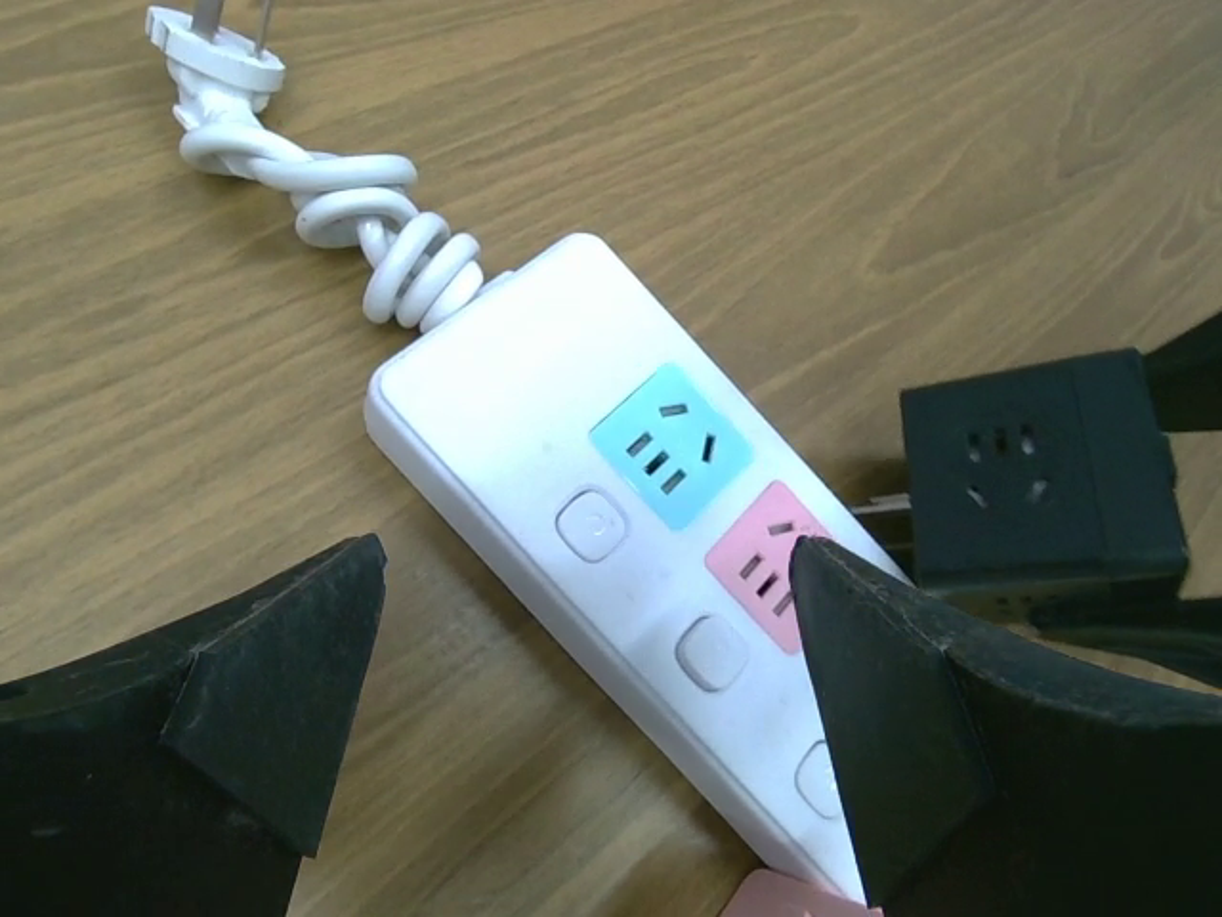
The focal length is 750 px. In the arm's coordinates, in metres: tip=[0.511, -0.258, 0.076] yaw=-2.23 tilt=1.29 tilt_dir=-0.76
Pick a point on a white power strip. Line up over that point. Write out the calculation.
White power strip: pixel (629, 574)
Spot straight below the gripper: (557, 578)
Offset right in the image: about 0.017 m
Offset up in the image: about 0.002 m
Image right, in the arm's axes = (cos(yaw), sin(yaw)) = (cos(-2.23), sin(-2.23)) = (-0.612, -0.790)
Image up, in the arm's axes = (-sin(yaw), cos(yaw)) = (0.790, -0.612)
Move = offset right * image right + offset up * image up = 0.017 * (-0.612, -0.790) + 0.002 * (0.790, -0.612) = (-0.009, -0.015) m
New position = tip + move = (0.511, -0.258) + (-0.009, -0.015) = (0.502, -0.273) m
Length of the move = sqrt((-0.009)^2 + (-0.015)^2) = 0.017 m
Lined up already (within 0.02 m)? 0.017 < 0.02, so yes
